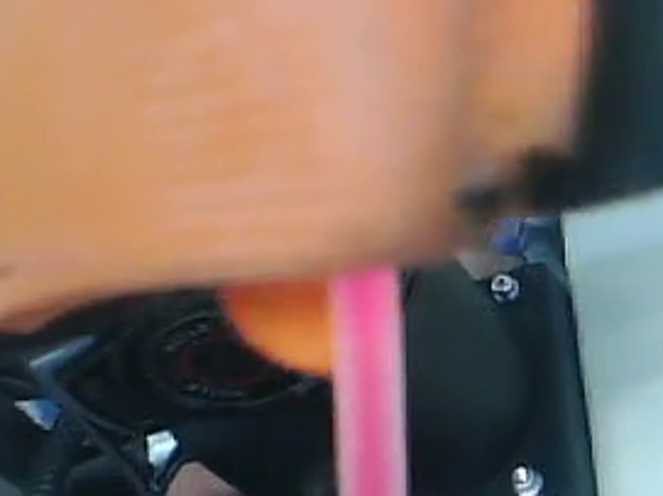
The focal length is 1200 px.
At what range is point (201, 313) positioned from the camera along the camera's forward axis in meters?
0.272

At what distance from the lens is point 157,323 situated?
10.80 inches

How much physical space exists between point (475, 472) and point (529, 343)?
4.9 cm

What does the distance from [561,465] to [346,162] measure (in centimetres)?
31.0

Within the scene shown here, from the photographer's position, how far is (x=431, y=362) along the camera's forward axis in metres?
0.332

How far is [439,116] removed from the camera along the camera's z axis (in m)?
0.069

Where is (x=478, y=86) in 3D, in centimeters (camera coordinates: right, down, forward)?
(0.8, -0.9, 6.9)

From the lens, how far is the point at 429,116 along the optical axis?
6.8 centimetres

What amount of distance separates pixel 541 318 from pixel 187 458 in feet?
0.407

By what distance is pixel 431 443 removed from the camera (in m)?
0.351

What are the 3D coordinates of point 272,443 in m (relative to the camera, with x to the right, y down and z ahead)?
(-0.017, 0.058, 0.353)

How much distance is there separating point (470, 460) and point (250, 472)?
6.8 centimetres

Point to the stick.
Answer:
[370,406]

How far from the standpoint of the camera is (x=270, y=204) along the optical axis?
72 mm

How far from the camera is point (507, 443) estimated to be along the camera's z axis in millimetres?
366
